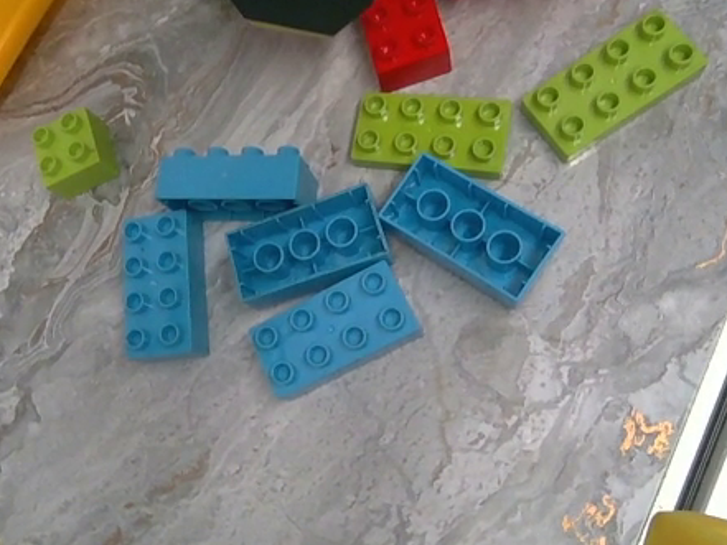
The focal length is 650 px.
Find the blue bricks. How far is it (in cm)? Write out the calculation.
Location: (307, 241)
Opposite edges: (234, 274), (378, 222)
Span in the image = √((378 − 234)² + (274 − 222)²) = 153 px
Actual span ≈ 6.4 cm
Depth = focal length × actual span / span in the image = 650 × 6.4 / 153 = 27.2 cm
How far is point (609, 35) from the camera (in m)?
0.269
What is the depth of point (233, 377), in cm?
28.5
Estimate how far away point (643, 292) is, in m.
0.248
